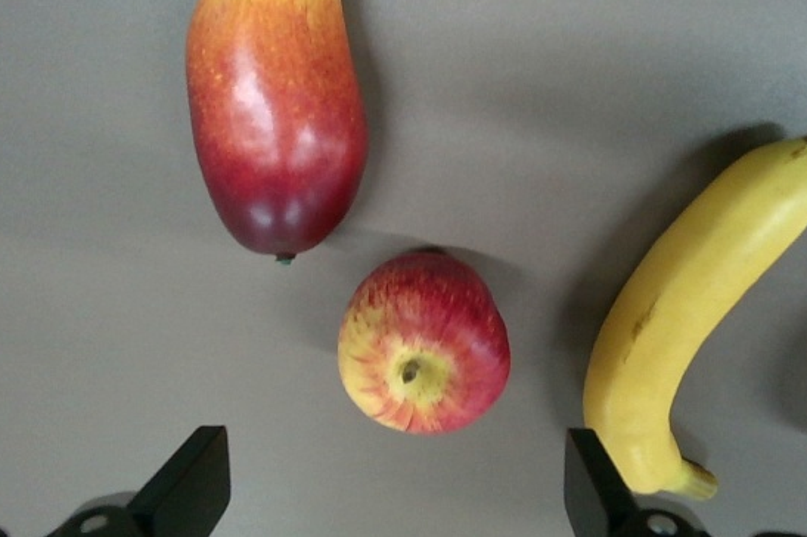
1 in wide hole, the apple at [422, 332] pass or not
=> no
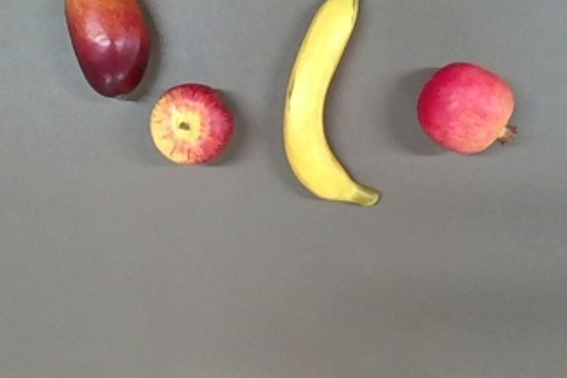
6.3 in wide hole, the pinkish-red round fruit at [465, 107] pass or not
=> yes
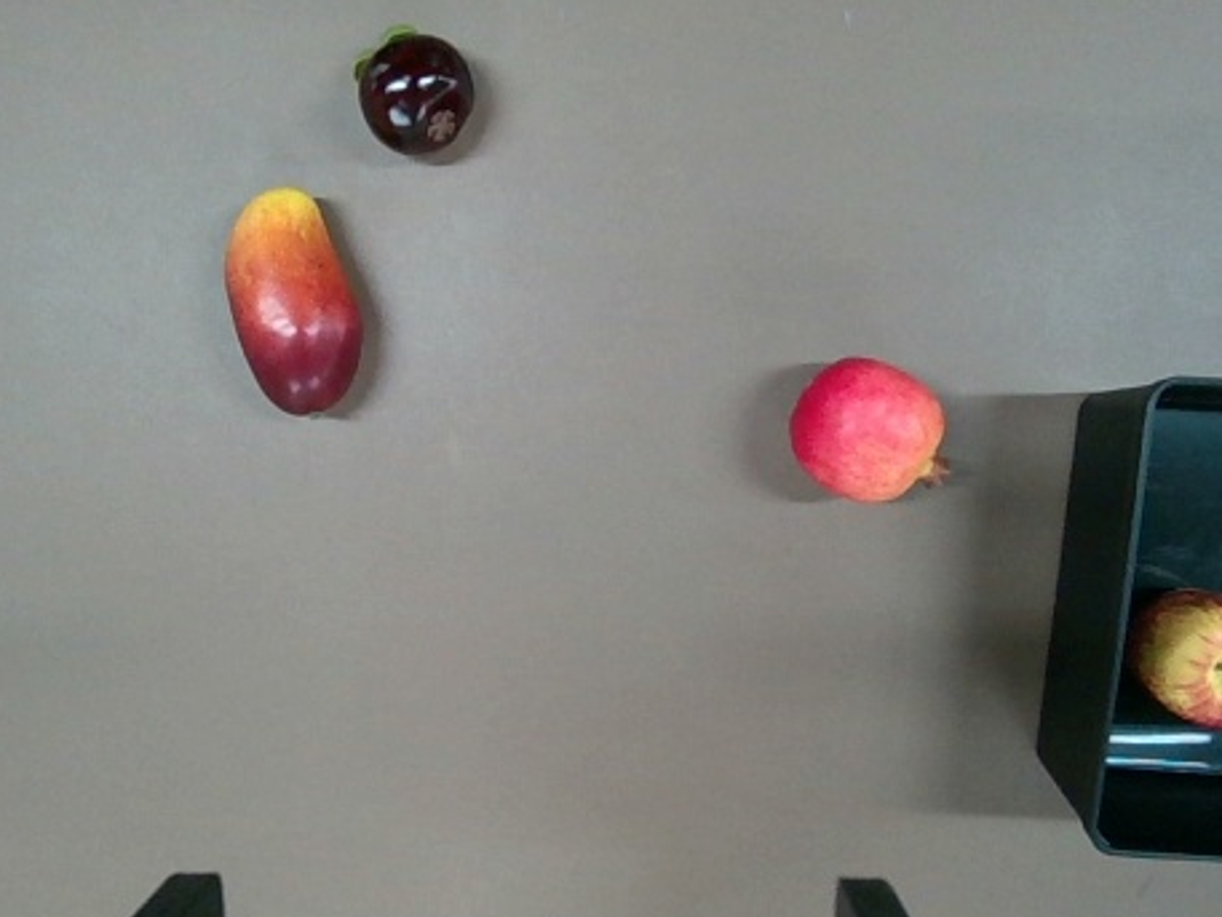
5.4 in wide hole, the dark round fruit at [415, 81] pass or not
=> yes
